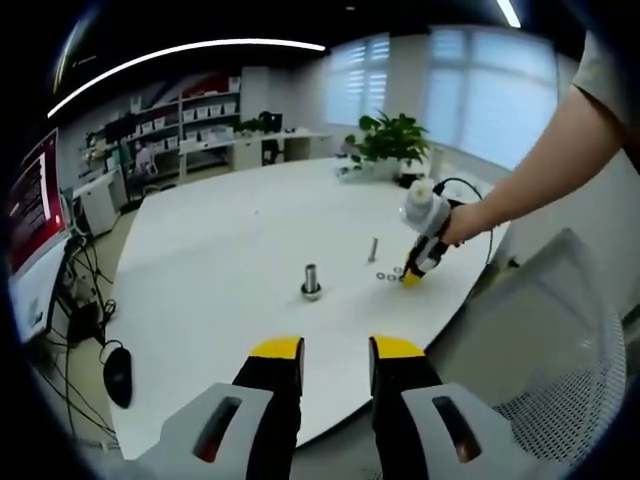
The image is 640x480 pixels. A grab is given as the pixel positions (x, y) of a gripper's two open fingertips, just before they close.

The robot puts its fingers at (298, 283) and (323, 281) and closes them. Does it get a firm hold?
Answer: Yes

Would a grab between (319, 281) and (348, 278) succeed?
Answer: No

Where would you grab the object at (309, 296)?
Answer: [[297, 277], [325, 283]]

